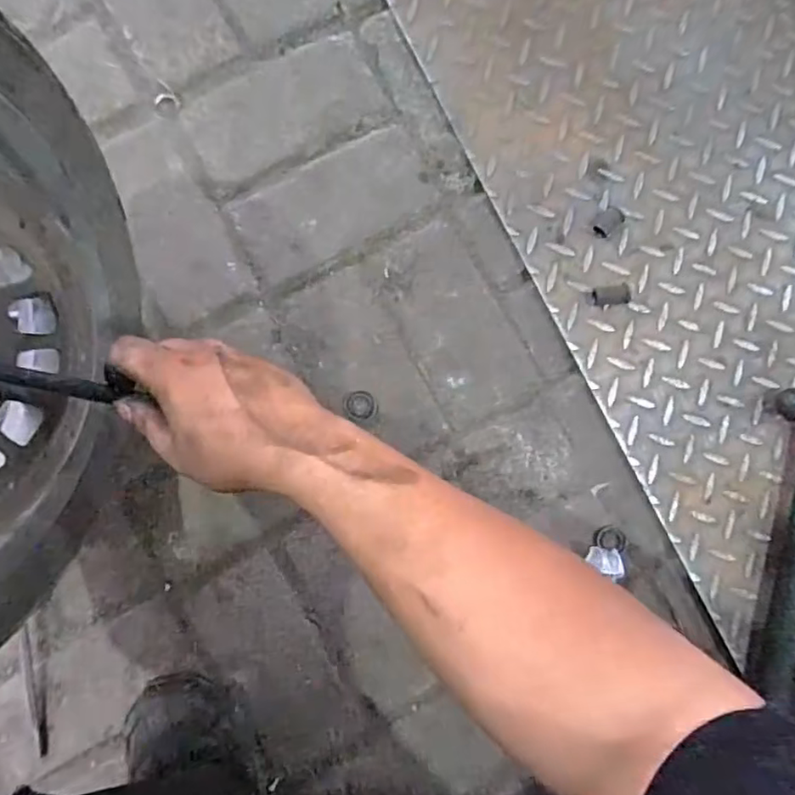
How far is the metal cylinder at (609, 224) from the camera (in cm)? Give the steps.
Edges: (594, 234), (622, 211)
Actual size ≈ 3.7 cm
Size in pixels = √((622 − 594)² + (234 − 211)²) = 36 px
Focal length ≈ 580 px
Distance = focal length × actual size / size in pixels = 580 × 3.7 / 36 = 59.6 cm
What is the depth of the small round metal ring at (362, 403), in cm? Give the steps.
Edges: (343, 405), (377, 405)
Actual size ≈ 3.4 cm
Size in pixels = 377 − 343 = 34 px
Distance = focal length × actual size / size in pixels = 580 × 3.4 / 34 = 58.0 cm
